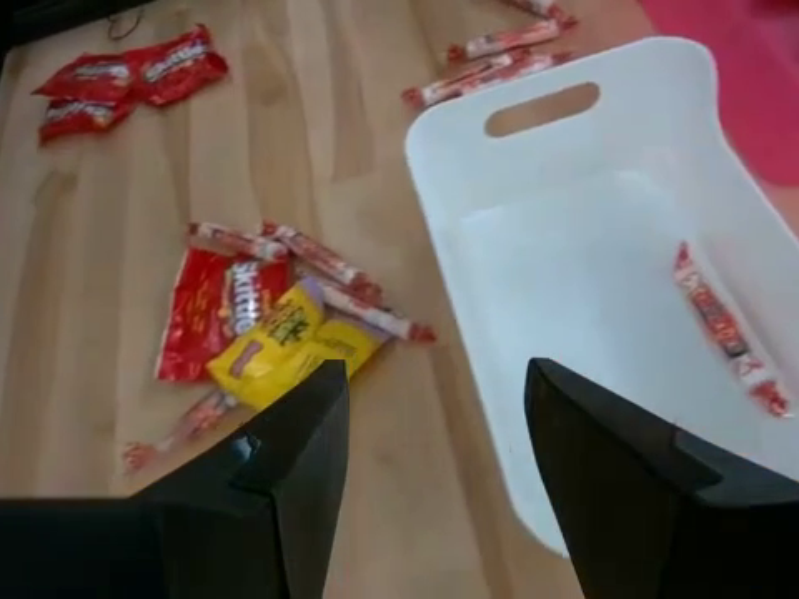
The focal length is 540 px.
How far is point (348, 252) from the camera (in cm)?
31.9
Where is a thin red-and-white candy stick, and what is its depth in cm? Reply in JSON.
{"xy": [238, 242], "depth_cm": 32.4}
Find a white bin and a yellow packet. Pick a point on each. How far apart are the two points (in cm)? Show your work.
White bin: pixel (563, 205), depth: about 29.9 cm
Yellow packet: pixel (260, 350), depth: about 26.9 cm
Gap across the image: about 17.7 cm
Depth gap = 29.9 - 26.9 = 3.0 cm
Distance = sqrt(gap across the image^2 + depth gap^2) = sqrt(17.7^2 + 3.0^2) = 18.0 cm
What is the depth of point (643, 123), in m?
0.27
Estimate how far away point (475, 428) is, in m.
0.26
